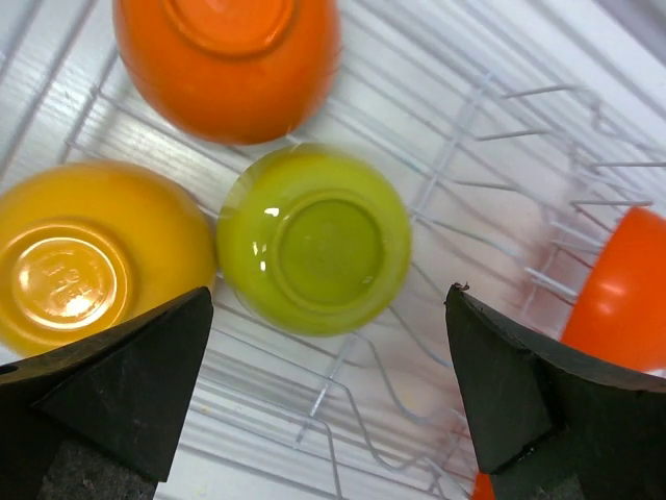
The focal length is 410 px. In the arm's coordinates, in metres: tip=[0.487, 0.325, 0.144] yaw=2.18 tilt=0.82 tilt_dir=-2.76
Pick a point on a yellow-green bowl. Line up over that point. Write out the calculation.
Yellow-green bowl: pixel (317, 238)
Spot straight below the gripper: (308, 278)
Gap right in the picture ≈ 0.005 m
Gap up in the picture ≈ 0.020 m
Picture right, in the arm's axes = (cos(yaw), sin(yaw)) = (cos(2.18), sin(2.18)) = (-0.572, 0.820)
Picture up, in the arm's axes = (-sin(yaw), cos(yaw)) = (-0.820, -0.572)
Move = gap right · picture right + gap up · picture up = 0.005 · (-0.572, 0.820) + 0.020 · (-0.820, -0.572) = (-0.019, -0.007) m
Goal = tip + move = (0.487, 0.325) + (-0.019, -0.007) = (0.468, 0.318) m
Length of the move = √((-0.019)² + (-0.007)²) = 0.02025 m
Lined up before moving (within 0.02 m)? 0.02025 ≥ 0.02, so no
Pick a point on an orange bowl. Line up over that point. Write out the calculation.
Orange bowl: pixel (229, 63)
Spot straight below the gripper: (308, 278)
Gap right in the picture ≈ -0.033 m
Gap up in the picture ≈ 0.095 m
Picture right, in the arm's axes = (cos(yaw), sin(yaw)) = (cos(2.18), sin(2.18)) = (-0.572, 0.820)
Picture up, in the arm's axes = (-sin(yaw), cos(yaw)) = (-0.820, -0.572)
Move = gap right · picture right + gap up · picture up = -0.033 · (-0.572, 0.820) + 0.095 · (-0.820, -0.572) = (-0.059, -0.081) m
Goal = tip + move = (0.487, 0.325) + (-0.059, -0.081) = (0.428, 0.244) m
Length of the move = √((-0.059)² + (-0.081)²) = 0.100 m
Lined up before moving (within 0.02 m)? 0.100 ≥ 0.02, so no
